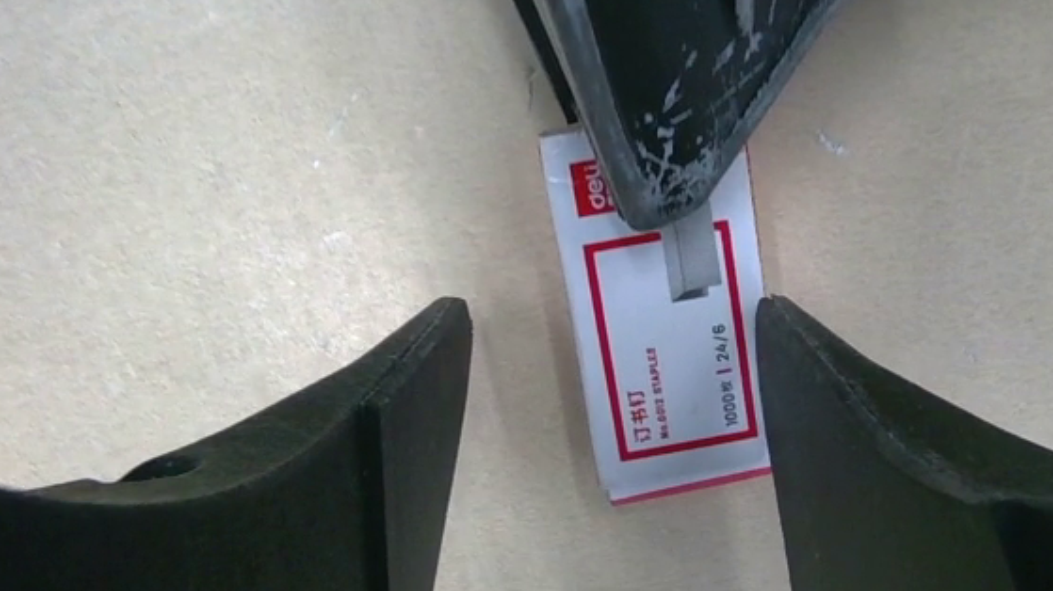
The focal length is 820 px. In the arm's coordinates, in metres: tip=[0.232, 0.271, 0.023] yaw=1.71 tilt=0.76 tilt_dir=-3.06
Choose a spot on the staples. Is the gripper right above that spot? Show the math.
Staples: pixel (673, 384)
Spot straight below the gripper: (609, 301)
Error right in the picture ~ 0.013 m
Error up in the picture ~ -0.017 m
Picture right, in the arm's axes = (cos(yaw), sin(yaw)) = (cos(1.71), sin(1.71)) = (-0.139, 0.990)
Picture up, in the arm's axes = (-sin(yaw), cos(yaw)) = (-0.990, -0.139)
Move = error right * picture right + error up * picture up = 0.013 * (-0.139, 0.990) + (-0.017) * (-0.990, -0.139) = (0.015, 0.015) m
New position = tip + move = (0.232, 0.271) + (0.015, 0.015) = (0.247, 0.286) m
Length of the move = sqrt(0.015**2 + 0.015**2) = 0.021 m
Lined up (within 0.02 m)? 0.021 >= 0.02, so no
